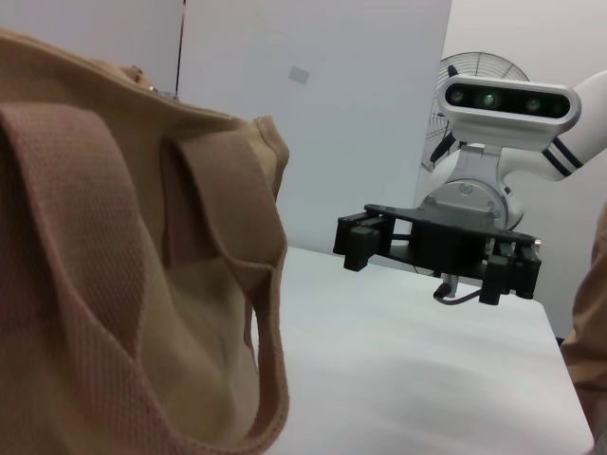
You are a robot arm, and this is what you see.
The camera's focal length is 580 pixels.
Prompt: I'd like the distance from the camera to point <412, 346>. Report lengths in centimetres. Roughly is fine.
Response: 57 centimetres

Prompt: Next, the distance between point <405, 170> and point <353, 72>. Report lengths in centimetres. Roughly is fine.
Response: 16 centimetres

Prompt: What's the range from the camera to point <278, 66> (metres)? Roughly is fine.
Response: 0.85 metres

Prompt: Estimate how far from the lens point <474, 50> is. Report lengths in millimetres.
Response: 2157 millimetres

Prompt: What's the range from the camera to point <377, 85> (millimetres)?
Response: 831 millimetres

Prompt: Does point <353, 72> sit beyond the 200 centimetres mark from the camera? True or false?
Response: false

